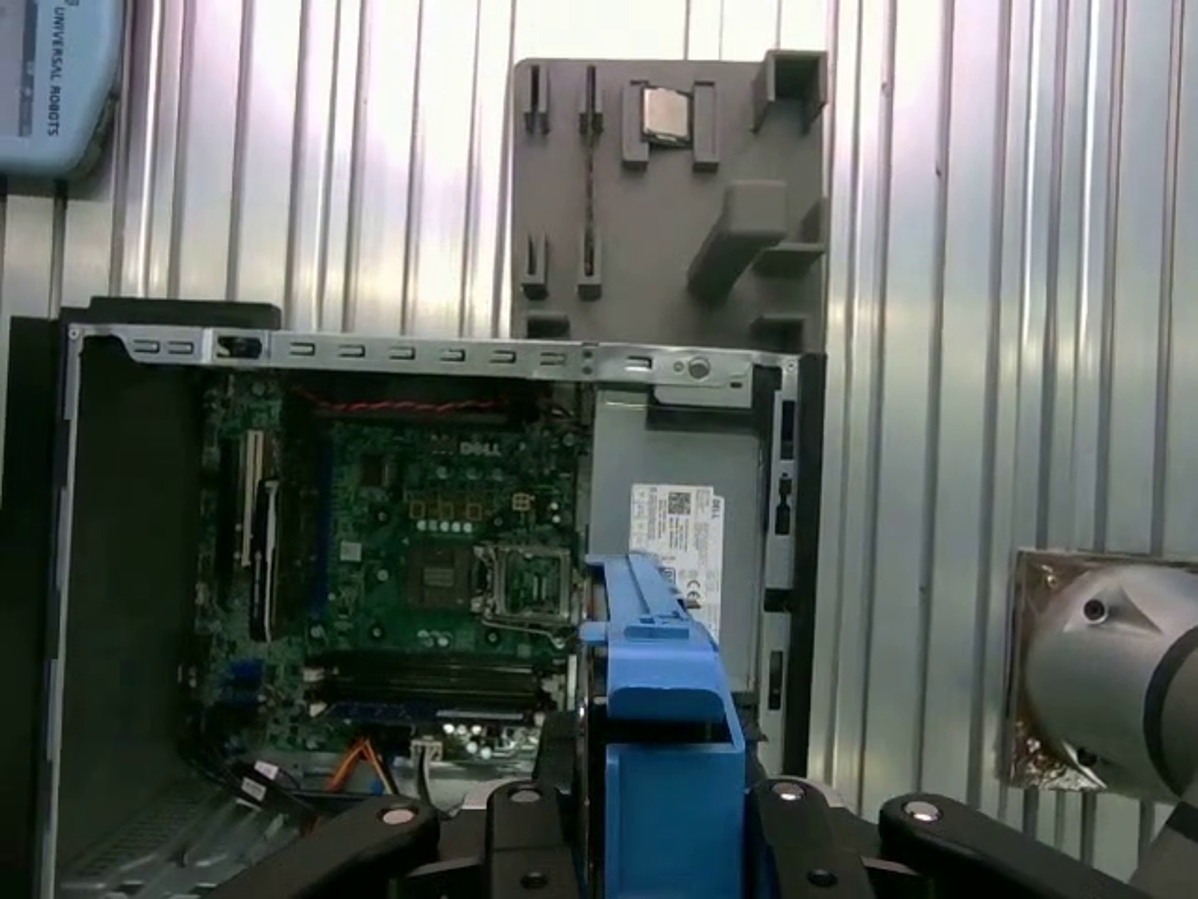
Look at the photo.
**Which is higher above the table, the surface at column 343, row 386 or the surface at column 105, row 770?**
The surface at column 343, row 386.

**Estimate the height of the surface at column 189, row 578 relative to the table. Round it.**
About 3 centimeters.

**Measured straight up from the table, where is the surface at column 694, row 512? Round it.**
About 16 centimeters.

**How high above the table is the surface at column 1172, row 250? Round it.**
About 0 centimeters.

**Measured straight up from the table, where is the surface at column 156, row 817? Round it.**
About 8 centimeters.

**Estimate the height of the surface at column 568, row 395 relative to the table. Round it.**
About 6 centimeters.

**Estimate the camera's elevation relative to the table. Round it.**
About 50 centimeters.

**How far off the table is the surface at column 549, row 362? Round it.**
About 17 centimeters.

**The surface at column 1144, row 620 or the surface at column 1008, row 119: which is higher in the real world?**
The surface at column 1144, row 620.

